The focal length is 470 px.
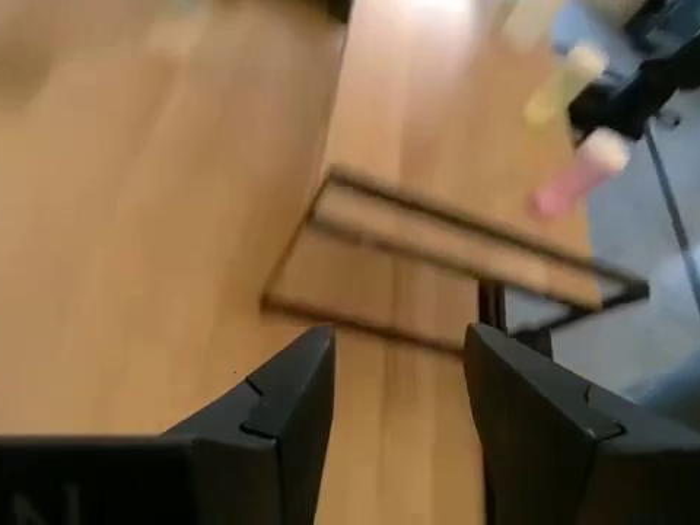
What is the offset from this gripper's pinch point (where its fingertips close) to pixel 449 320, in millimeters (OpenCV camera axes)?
(81, 34, 328)

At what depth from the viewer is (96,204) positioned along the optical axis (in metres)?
0.37

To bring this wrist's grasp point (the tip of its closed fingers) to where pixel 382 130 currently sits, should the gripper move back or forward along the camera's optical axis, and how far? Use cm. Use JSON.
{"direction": "forward", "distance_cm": 19.7}

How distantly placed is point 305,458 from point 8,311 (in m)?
0.32

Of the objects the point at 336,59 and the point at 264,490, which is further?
the point at 336,59

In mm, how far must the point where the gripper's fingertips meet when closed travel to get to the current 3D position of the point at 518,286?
201

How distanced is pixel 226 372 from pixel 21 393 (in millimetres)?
126

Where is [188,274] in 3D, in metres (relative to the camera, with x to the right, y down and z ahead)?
(-0.125, 0.010, 0.368)

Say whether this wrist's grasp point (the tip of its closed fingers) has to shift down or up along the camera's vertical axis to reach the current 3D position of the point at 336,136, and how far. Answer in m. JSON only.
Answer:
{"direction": "up", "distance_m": 0.097}

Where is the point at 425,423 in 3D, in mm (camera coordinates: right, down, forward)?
(61, 131, 381)

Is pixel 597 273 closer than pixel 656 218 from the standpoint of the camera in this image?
Yes

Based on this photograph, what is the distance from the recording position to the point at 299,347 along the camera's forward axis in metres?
0.09

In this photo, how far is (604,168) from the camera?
27.2 cm

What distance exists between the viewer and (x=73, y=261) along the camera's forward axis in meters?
0.34

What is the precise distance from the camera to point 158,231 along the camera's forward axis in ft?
1.23

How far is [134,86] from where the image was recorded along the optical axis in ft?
1.41

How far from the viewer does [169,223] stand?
38.2cm

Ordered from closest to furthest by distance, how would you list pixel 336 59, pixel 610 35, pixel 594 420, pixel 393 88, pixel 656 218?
pixel 594 420 → pixel 393 88 → pixel 336 59 → pixel 656 218 → pixel 610 35

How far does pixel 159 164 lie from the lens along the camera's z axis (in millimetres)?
403

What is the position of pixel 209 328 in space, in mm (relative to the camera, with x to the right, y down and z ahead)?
(-105, 50, 354)

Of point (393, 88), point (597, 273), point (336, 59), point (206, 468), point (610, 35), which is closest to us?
point (206, 468)

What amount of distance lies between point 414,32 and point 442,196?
0.16 meters

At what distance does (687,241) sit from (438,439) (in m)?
2.37

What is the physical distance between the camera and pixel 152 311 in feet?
1.13

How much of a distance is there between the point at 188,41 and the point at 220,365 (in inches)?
13.24

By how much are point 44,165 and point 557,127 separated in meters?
0.41
